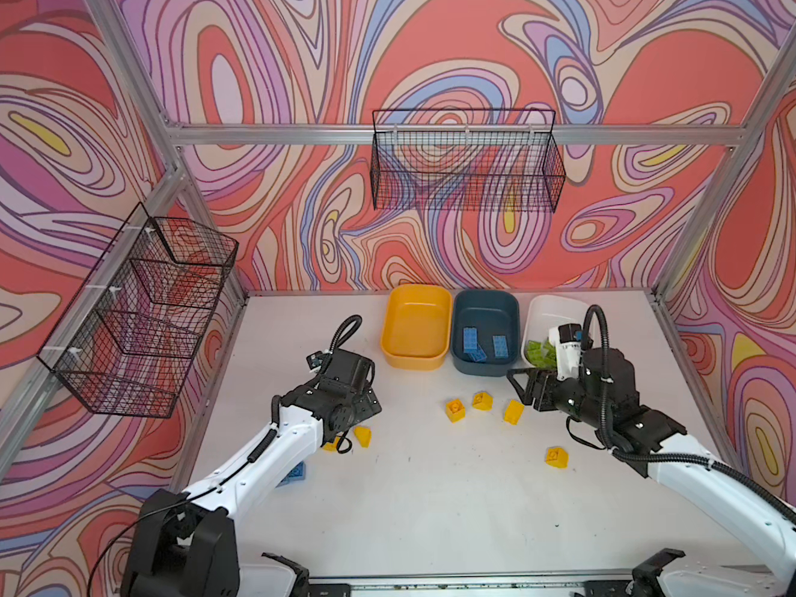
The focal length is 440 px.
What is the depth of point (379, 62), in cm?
85.6
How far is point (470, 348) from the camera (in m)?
1.072
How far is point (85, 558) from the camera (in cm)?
70.2
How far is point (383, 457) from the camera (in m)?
0.927
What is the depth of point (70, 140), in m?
0.694
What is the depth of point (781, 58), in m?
0.826
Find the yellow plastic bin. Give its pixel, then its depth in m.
(415, 336), 1.129 m
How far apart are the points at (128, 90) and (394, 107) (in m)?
0.503
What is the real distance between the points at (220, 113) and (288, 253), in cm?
36.8
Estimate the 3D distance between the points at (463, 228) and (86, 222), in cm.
78.2
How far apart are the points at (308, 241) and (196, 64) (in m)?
0.439
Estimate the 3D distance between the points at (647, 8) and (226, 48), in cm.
77.4
